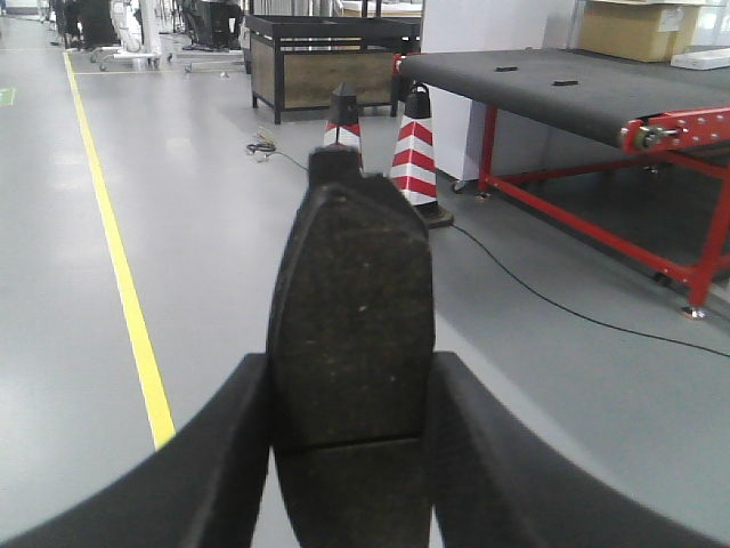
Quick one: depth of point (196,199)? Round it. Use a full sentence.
The camera is separated from point (196,199) by 295cm.

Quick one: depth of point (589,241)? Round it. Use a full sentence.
The camera is separated from point (589,241) by 267cm.

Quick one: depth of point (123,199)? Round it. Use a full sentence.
The camera is separated from point (123,199) by 290cm.

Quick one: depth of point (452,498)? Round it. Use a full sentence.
The camera is separated from point (452,498) by 10cm.

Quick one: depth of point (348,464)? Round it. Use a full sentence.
The camera is separated from point (348,464) by 12cm.

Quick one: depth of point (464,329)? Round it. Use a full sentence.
The camera is separated from point (464,329) by 199cm.

